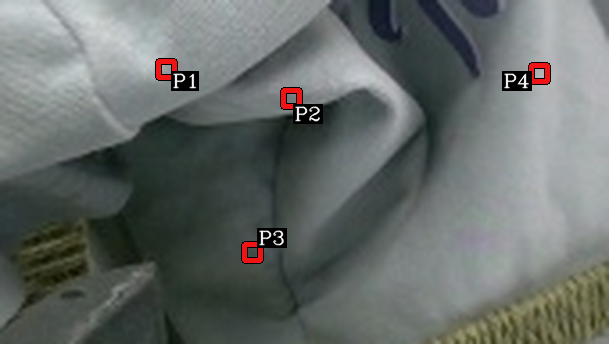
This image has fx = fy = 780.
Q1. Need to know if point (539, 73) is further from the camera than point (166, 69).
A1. Yes.

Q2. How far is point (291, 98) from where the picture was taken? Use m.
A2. 0.178 m.

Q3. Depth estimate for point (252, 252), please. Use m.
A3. 0.206 m.

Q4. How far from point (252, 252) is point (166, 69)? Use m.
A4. 0.064 m.

